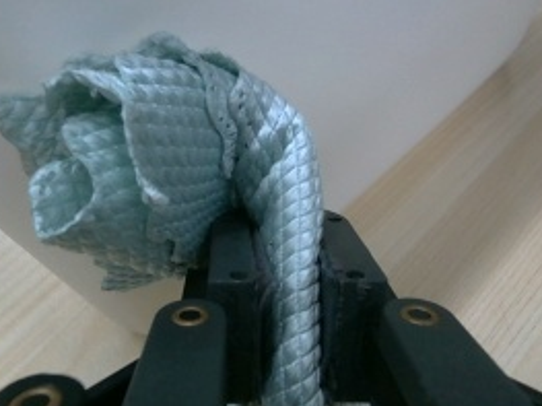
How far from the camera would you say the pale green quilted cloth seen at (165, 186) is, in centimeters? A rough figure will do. 8 cm
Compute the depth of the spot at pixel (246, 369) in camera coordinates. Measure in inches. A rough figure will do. 3 in
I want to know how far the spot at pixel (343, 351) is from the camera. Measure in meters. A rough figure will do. 0.08 m
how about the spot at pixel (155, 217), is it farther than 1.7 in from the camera Yep
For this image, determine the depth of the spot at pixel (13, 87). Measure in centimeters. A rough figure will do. 7 cm
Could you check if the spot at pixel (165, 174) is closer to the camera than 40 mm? Nope
